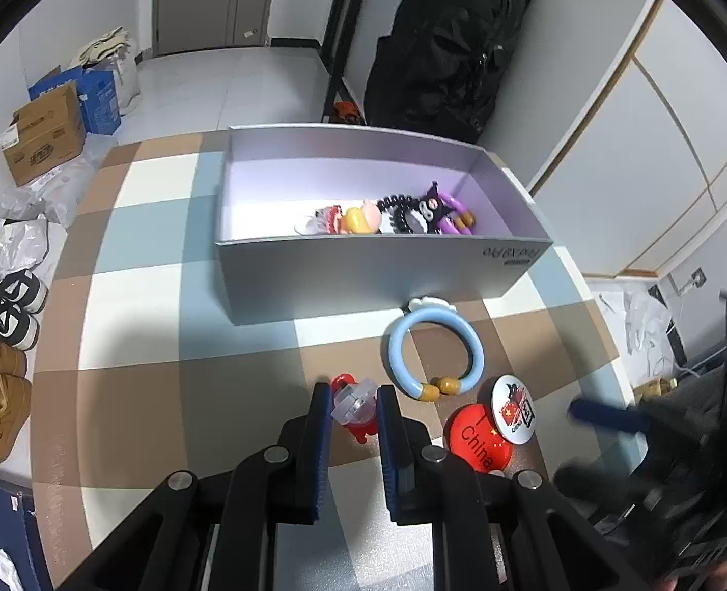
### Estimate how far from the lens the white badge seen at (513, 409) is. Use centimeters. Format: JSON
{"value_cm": 15.6}

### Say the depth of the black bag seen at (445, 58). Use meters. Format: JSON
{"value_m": 0.361}

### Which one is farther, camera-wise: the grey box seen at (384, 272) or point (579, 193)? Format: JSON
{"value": "point (579, 193)"}

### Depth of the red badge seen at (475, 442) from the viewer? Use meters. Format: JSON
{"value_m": 0.142}

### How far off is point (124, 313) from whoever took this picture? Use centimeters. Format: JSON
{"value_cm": 13.9}

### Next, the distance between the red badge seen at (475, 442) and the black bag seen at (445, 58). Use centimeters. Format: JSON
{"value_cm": 49.0}

